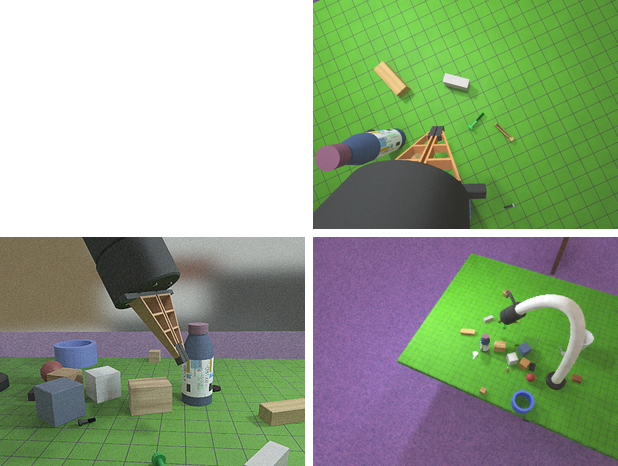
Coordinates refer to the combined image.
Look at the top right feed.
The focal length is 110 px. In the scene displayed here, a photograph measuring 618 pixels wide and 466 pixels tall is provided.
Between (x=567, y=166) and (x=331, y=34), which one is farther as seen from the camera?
(x=331, y=34)

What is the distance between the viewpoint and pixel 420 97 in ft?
0.825

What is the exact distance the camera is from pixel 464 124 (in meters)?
0.247

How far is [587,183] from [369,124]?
0.500 meters

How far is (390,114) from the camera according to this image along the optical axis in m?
0.252

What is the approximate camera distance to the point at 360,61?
0.258 m

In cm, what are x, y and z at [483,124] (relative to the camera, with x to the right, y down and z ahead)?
(4.0, 2.2, 24.6)

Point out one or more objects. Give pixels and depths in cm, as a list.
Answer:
- bottle (360, 149): 15.0 cm
- bolt (475, 121): 23.6 cm
- block (455, 81): 22.5 cm

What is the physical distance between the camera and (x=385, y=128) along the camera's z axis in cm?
25.1

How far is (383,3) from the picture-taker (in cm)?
26.1

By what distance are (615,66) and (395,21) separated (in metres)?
0.512

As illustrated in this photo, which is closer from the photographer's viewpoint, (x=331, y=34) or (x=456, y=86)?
(x=456, y=86)

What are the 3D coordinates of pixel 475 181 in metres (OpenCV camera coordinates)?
(0.023, 0.147, 0.242)

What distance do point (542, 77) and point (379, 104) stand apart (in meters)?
0.377

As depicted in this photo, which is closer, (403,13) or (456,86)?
(456,86)

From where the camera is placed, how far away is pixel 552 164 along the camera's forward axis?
23.9cm

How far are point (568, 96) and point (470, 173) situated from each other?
0.276 metres

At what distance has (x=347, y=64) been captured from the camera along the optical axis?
258 mm
